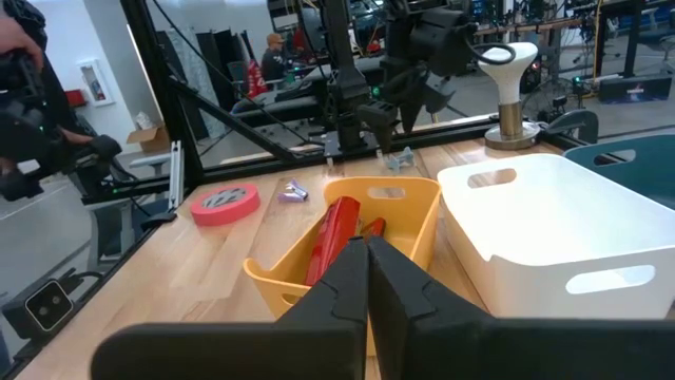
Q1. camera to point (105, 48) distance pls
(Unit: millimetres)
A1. approximately 3410 mm

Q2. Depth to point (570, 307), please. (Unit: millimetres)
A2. approximately 235 mm

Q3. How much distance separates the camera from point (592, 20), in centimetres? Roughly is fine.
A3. approximately 344 cm

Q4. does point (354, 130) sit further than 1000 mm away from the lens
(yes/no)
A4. no

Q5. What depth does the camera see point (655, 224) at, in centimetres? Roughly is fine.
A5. approximately 25 cm

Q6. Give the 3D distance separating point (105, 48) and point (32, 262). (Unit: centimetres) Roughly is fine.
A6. approximately 224 cm

